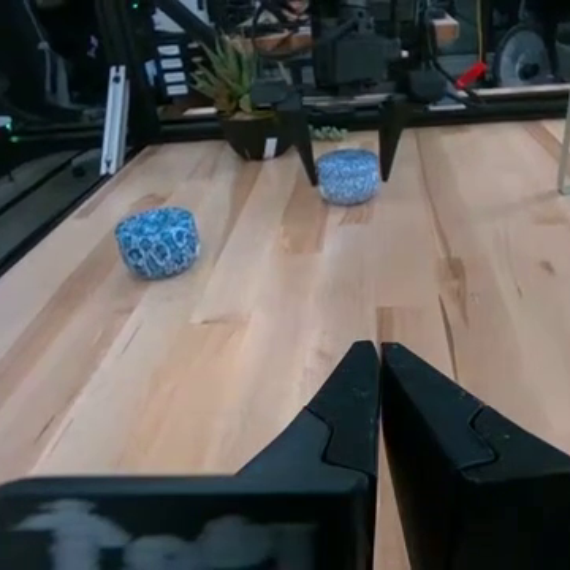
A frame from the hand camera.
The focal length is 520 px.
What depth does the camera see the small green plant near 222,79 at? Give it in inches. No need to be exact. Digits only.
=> 25
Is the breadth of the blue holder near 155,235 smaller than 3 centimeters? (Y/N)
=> N
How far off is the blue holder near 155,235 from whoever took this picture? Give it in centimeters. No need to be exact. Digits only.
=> 39
